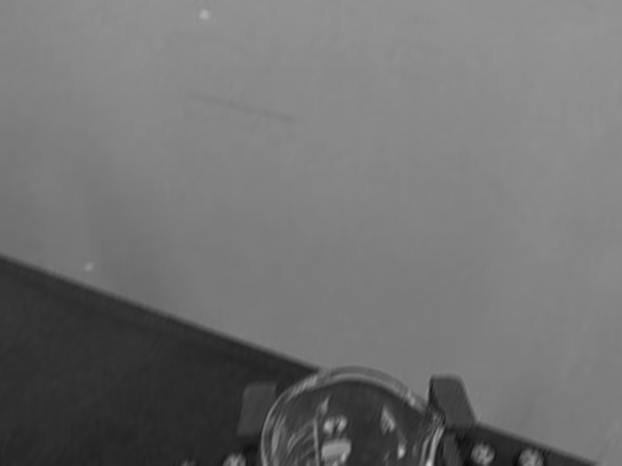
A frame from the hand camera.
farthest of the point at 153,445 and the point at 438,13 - the point at 438,13
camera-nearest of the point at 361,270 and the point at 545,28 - the point at 545,28
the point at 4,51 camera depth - 77 centimeters
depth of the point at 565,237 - 66 centimeters
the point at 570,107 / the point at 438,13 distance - 14 centimeters
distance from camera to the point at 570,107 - 60 centimeters
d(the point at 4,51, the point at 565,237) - 64 centimeters
